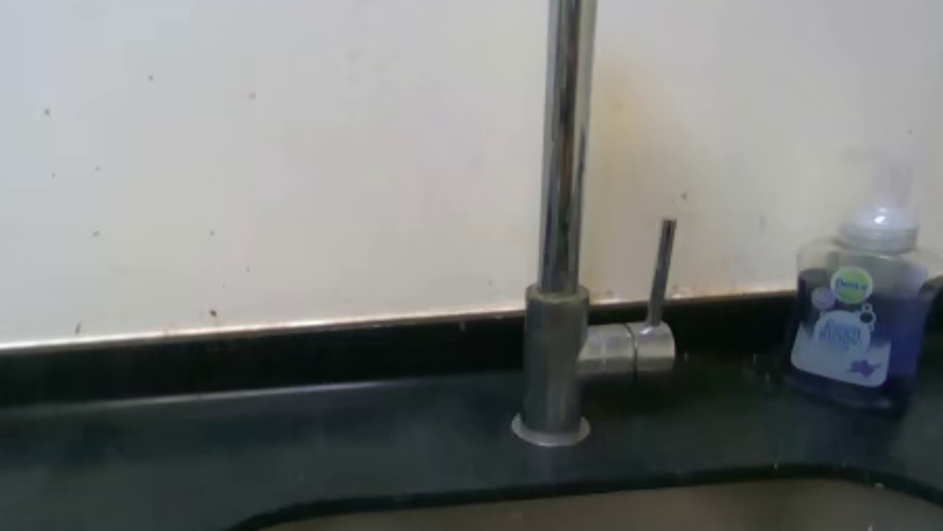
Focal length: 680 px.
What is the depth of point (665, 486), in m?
0.405
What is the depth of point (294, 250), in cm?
47.9
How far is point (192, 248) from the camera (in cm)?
47.4
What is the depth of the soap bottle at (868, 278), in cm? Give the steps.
Actual size ≈ 15.8 cm
Edge pixels: (832, 398), (903, 165)
Size in the image = √((903 − 832)² + (398 − 165)²) = 244 px
Depth = focal length × actual size ÷ size in the image = 680 × 15.8 ÷ 244 = 44.0 cm
